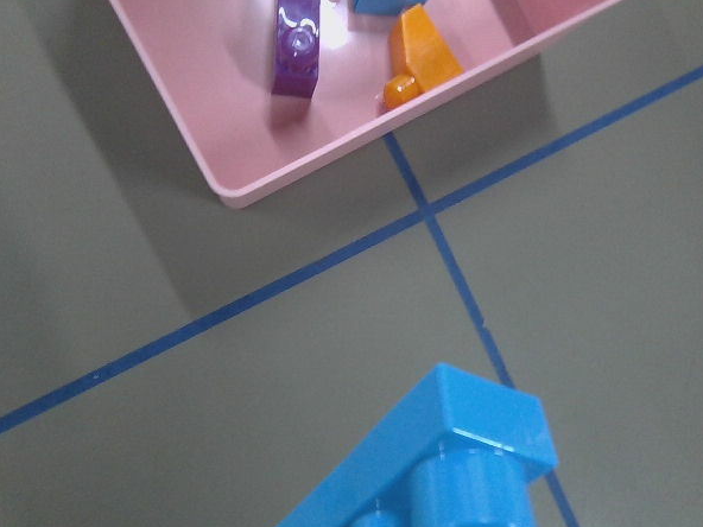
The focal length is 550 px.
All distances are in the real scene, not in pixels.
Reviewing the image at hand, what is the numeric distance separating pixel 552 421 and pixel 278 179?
301mm

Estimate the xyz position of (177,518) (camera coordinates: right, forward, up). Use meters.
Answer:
(-0.122, 0.388, -0.179)

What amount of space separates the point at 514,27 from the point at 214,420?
1.326ft

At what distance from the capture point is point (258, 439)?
40.3cm

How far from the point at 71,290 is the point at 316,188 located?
18.9 cm

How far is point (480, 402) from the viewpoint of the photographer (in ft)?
0.43

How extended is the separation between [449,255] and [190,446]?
9.57 inches

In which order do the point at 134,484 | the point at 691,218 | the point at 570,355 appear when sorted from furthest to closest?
the point at 691,218 > the point at 570,355 > the point at 134,484

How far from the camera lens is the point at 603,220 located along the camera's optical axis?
47.9 cm

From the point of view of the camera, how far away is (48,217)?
1.272 ft

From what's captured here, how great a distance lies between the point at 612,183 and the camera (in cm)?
48.4

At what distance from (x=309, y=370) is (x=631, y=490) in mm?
295

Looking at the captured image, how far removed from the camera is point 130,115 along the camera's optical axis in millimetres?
403

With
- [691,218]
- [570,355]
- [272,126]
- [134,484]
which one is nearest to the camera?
[134,484]

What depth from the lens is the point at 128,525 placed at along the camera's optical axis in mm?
381

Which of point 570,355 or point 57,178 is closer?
point 57,178

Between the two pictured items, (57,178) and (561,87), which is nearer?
(57,178)

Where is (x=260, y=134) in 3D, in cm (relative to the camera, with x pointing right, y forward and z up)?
(-6.9, 42.2, 9.8)

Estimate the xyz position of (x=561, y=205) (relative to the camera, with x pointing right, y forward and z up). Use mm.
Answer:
(180, 472, 49)

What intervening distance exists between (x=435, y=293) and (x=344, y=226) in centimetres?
9.0

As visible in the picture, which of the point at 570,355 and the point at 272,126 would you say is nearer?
the point at 272,126

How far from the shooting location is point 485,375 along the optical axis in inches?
17.50

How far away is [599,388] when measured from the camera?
46.5cm
